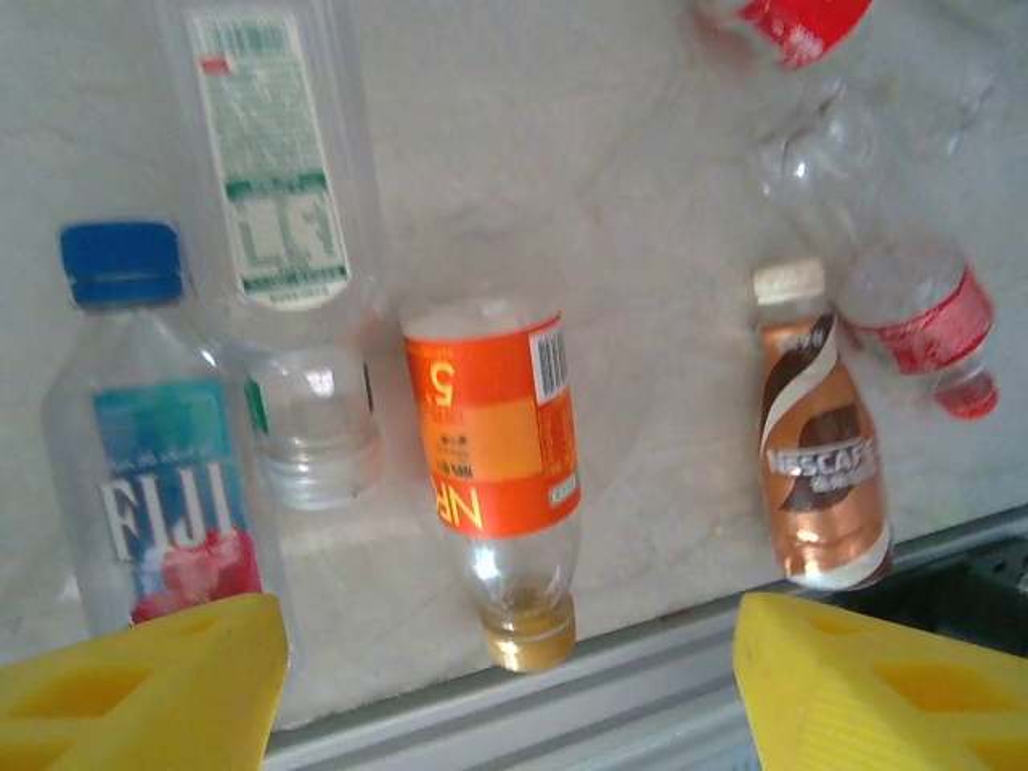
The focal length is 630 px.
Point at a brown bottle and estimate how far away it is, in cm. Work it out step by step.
Location: (819, 440)
Edges: (788, 263), (839, 588)
Size in pixels = √((839 - 788)² + (588 - 263)²) = 329 px
True size ≈ 16.3 cm
Distance = focal length · true size / size in pixels = 630 · 16.3 / 329 = 31.2 cm
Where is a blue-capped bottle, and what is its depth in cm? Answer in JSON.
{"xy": [145, 416], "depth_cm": 18.2}
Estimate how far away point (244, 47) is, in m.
0.159
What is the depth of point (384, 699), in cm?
27.8
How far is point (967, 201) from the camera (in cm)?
39.3
